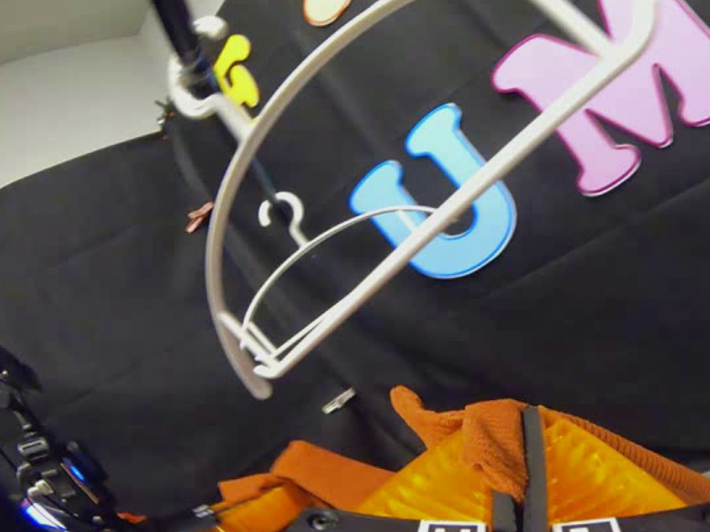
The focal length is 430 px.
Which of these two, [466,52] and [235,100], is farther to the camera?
[235,100]

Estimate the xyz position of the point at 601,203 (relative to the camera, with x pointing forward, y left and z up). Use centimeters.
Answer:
(55.3, -37.0, 10.5)

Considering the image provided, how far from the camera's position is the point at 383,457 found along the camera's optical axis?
1193 mm

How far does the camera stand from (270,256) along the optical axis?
115.1 cm

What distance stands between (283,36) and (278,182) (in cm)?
38.0

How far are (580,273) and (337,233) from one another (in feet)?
1.710

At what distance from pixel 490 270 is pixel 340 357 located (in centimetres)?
54.6

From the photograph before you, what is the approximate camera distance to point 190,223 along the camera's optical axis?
1.272 meters

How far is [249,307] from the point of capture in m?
1.219

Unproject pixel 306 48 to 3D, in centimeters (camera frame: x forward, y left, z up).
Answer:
(78.9, 14.2, 50.3)

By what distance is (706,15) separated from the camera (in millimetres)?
322

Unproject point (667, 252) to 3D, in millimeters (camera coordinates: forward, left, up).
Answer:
(516, -471, 13)

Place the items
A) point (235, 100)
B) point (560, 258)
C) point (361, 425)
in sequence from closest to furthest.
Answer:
point (560, 258), point (235, 100), point (361, 425)

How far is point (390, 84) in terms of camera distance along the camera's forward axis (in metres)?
0.698

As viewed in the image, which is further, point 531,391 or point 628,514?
point 531,391

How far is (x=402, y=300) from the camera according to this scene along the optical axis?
892 millimetres

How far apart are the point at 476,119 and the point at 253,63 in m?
0.605

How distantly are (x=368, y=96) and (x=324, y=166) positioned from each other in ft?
0.646

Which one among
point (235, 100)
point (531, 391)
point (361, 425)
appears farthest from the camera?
point (361, 425)

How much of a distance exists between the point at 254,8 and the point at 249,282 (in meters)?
0.822

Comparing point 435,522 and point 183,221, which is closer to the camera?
point 435,522

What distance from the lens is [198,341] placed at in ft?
4.068

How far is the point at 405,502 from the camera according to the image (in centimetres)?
9.4
